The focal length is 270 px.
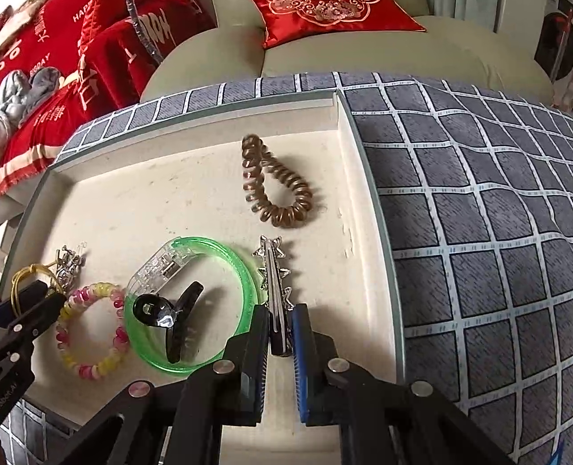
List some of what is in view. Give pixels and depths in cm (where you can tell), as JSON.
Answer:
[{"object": "grey checked cloth", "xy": [507, 252], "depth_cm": 13.1}, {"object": "brown spiral hair tie", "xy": [280, 212]}, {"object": "green bangle", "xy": [247, 280]}, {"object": "silver star hair clip", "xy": [272, 273], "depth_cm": 13.8}]

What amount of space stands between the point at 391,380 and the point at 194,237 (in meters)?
0.126

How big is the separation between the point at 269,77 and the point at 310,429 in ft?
0.983

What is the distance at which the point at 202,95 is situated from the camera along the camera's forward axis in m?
0.260

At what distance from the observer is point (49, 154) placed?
676mm

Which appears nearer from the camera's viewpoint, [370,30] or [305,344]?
[305,344]

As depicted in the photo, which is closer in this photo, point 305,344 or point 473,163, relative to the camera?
point 305,344

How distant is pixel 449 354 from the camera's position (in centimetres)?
11.1

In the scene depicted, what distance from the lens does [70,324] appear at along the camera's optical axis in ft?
0.467

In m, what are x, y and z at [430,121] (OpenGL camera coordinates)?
(0.121, 0.094, -0.194)

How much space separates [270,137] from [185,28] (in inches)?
42.77

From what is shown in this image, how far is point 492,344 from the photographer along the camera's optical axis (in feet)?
0.353

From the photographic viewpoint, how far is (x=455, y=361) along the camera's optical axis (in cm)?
10.9

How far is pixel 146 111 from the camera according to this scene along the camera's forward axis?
10.59 inches

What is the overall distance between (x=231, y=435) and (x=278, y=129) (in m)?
0.199

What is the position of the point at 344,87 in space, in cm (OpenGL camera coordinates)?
(5.6, 13.9, -23.1)

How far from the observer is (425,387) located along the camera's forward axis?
0.060m

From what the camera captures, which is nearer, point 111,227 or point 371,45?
point 111,227
